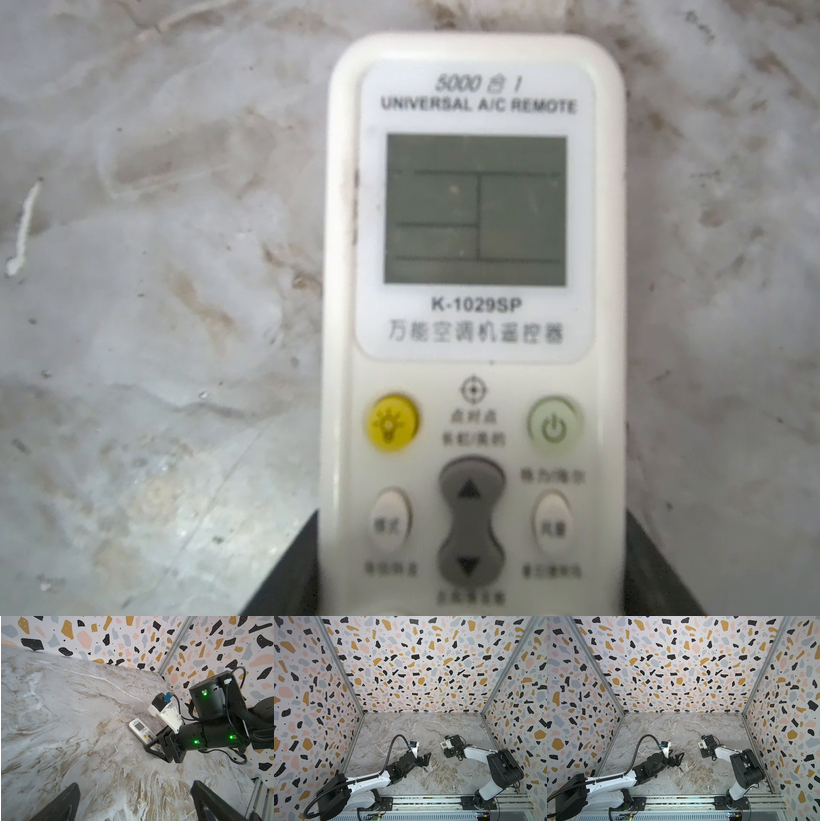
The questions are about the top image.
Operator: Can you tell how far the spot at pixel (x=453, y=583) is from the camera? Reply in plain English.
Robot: Looking through the camera, the spot at pixel (x=453, y=583) is about 8 centimetres away.
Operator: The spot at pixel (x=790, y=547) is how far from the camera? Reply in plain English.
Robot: The camera sees the spot at pixel (x=790, y=547) at a depth of 9 centimetres.
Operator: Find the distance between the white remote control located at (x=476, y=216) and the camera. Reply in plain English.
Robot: The depth of the white remote control located at (x=476, y=216) is 7 centimetres.
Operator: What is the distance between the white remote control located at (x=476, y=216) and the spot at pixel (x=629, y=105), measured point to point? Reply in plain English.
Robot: The distance of the white remote control located at (x=476, y=216) from the spot at pixel (x=629, y=105) is about 5 centimetres.
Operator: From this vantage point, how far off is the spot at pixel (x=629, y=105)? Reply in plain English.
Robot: The z-distance from the camera to the spot at pixel (x=629, y=105) is 9 centimetres.
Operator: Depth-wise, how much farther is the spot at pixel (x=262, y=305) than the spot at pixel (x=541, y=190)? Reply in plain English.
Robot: Depth-wise, the spot at pixel (x=262, y=305) exceeds the spot at pixel (x=541, y=190) by 3 centimetres.
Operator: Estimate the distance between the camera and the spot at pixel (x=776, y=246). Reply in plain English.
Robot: From the lens, the spot at pixel (x=776, y=246) is about 9 centimetres away.
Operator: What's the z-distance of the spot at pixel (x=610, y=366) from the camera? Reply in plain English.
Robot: In this image, the depth of the spot at pixel (x=610, y=366) is roughly 7 centimetres.
